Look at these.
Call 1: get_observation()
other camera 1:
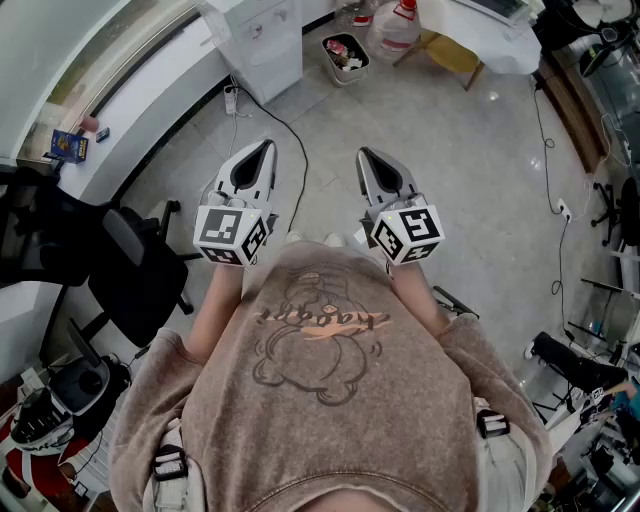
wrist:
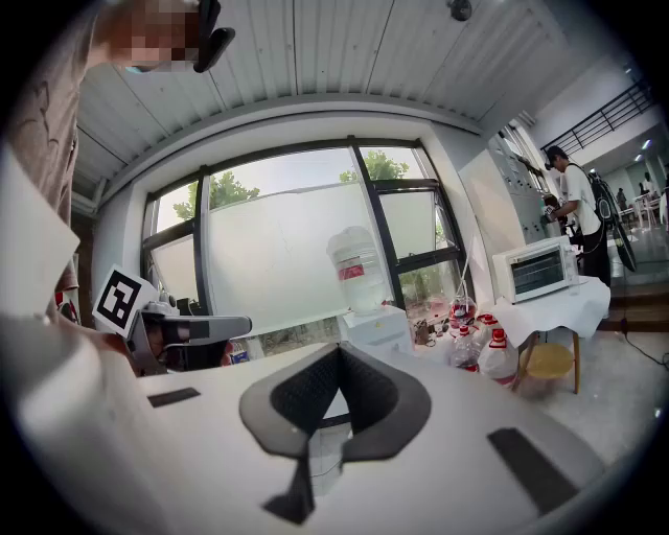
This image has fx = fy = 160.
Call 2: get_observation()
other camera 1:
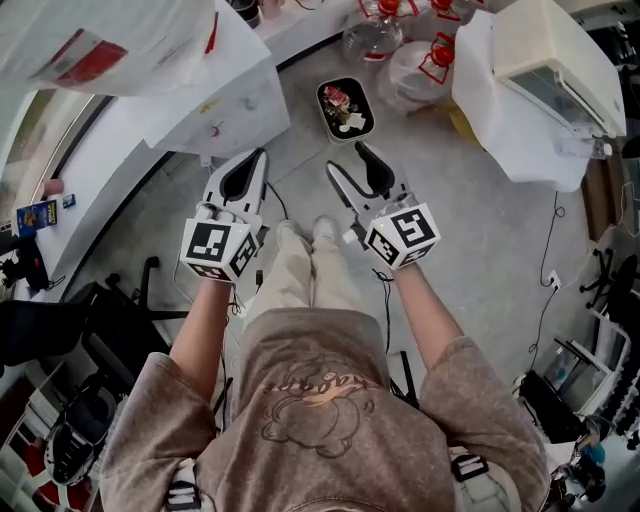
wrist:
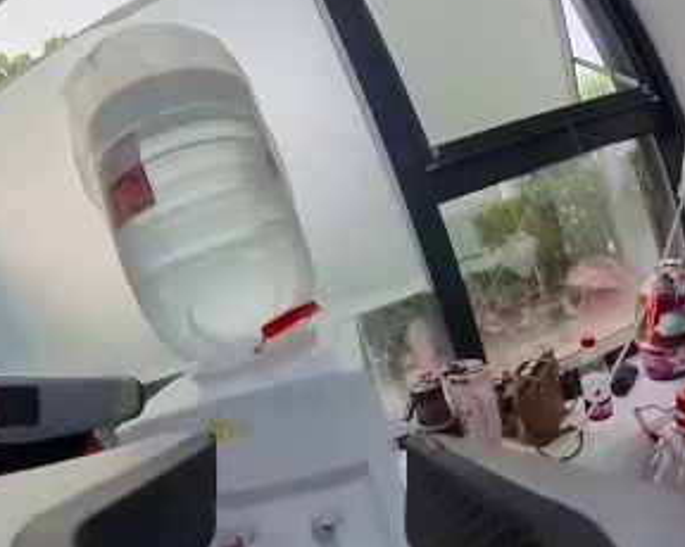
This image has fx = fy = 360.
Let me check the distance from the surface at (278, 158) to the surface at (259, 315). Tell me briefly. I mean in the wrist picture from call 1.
The surface at (278, 158) and the surface at (259, 315) sit about 1.6 meters from each other.
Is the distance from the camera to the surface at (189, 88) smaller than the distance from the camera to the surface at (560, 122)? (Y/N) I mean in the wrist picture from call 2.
Y
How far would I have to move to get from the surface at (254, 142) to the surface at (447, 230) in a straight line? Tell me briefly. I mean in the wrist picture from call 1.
Going straight from the surface at (254, 142) to the surface at (447, 230) covers 2.3 meters.
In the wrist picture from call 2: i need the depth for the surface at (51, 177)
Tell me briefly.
The surface at (51, 177) is at a depth of 1.0 meters.
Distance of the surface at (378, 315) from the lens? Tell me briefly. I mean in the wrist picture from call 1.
From the lens, the surface at (378, 315) is about 0.8 meters away.
